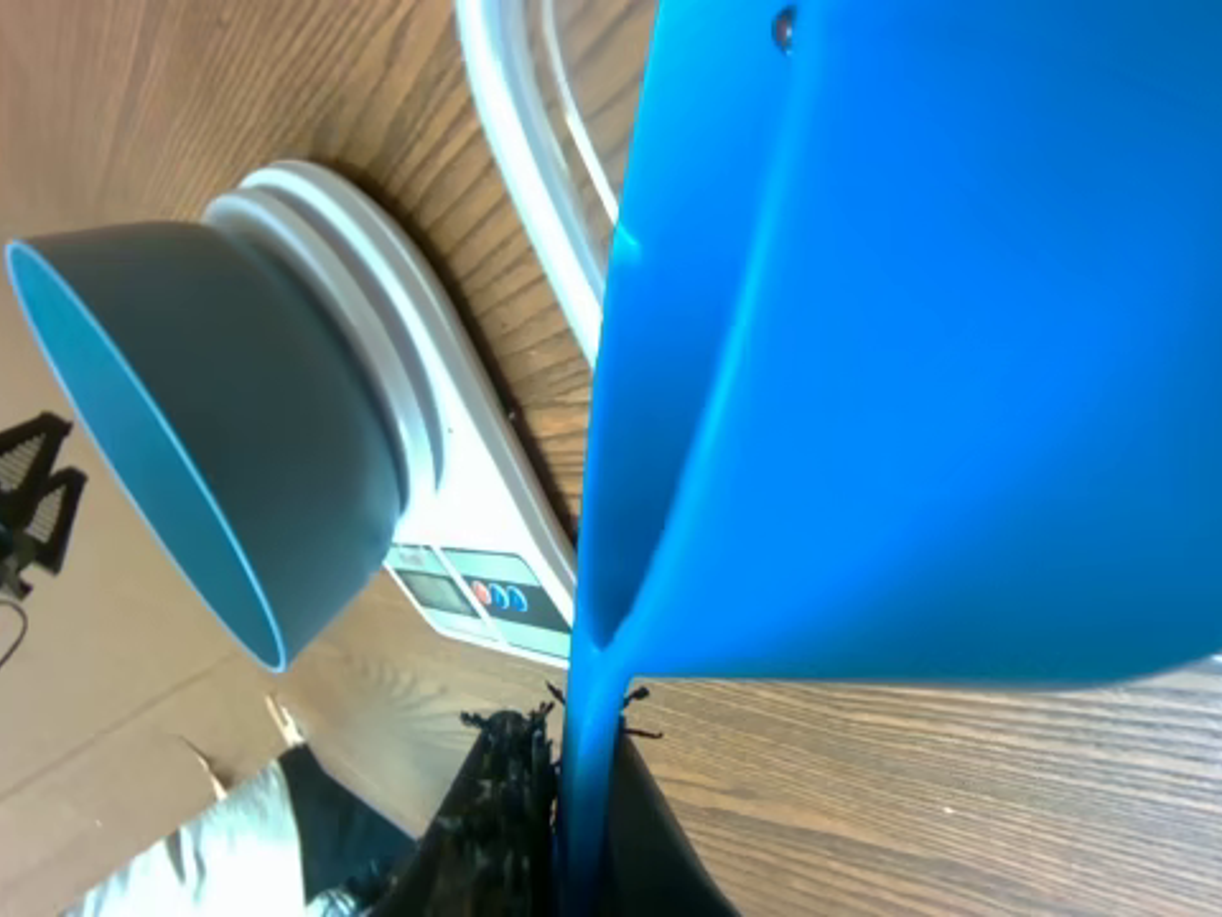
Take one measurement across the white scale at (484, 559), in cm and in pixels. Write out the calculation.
Real size ≈ 21.1 cm
Edges: (276, 163), (535, 657)
Size in the image = √((535 - 276)² + (657 - 163)²) = 558 px
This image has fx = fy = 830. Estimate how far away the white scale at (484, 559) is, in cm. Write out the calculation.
Depth = focal length × real size / size in the image = 830 × 21.1 / 558 = 31.4 cm
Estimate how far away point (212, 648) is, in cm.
105.1
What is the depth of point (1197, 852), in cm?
17.8
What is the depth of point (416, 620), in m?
0.49
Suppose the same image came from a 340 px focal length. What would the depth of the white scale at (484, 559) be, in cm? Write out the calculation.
Depth = focal length × real size / size in the image = 340 × 21.1 / 558 = 12.9 cm
